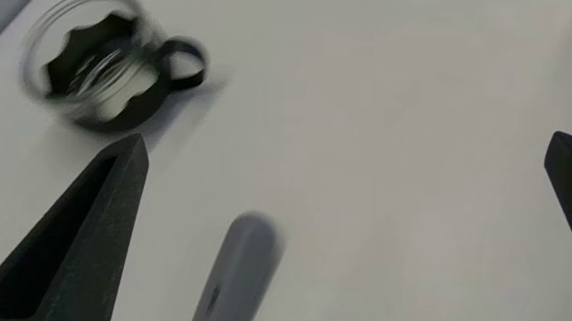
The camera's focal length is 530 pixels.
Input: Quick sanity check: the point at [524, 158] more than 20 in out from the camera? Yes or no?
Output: no
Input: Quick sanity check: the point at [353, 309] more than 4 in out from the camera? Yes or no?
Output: yes
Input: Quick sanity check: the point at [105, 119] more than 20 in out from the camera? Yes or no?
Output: no
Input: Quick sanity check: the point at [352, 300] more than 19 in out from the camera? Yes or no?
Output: no
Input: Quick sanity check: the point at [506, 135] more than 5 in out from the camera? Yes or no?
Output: yes
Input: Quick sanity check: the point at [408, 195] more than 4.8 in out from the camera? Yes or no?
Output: yes
